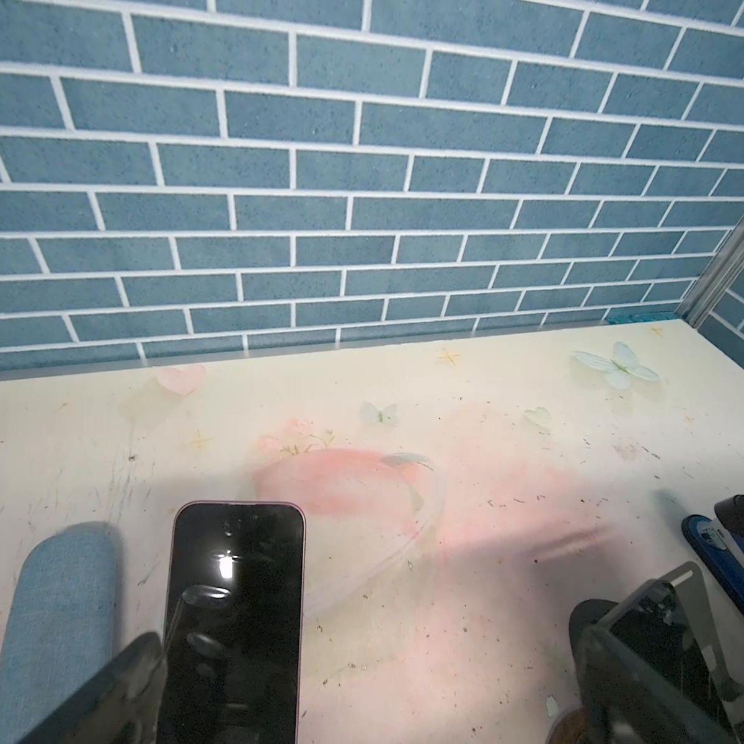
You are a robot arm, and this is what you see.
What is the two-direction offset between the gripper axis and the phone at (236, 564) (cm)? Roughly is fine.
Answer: 7 cm to the left / 9 cm down.
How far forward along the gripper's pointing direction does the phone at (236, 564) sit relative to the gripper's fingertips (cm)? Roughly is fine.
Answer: Approximately 11 cm.
